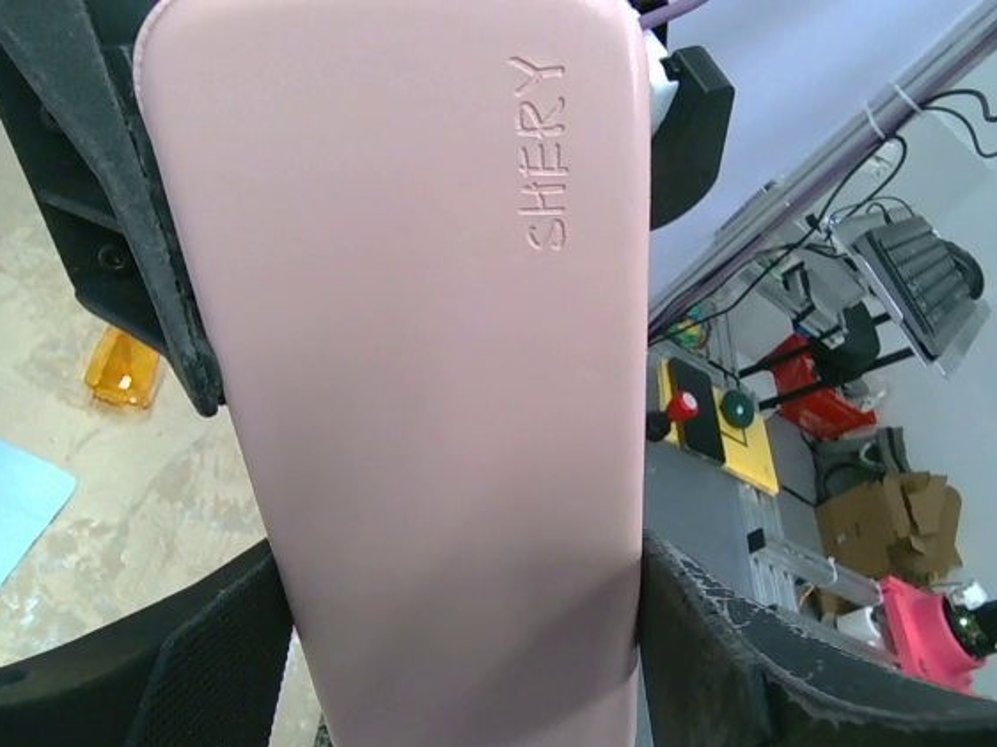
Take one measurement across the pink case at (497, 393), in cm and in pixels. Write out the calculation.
Actual size ≈ 6.6 cm
Endpoints: (227, 393), (643, 393)
Size in the image = 643 − 227 = 416 px
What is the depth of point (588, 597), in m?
0.129
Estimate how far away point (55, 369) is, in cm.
53.0
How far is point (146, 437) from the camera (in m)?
0.545
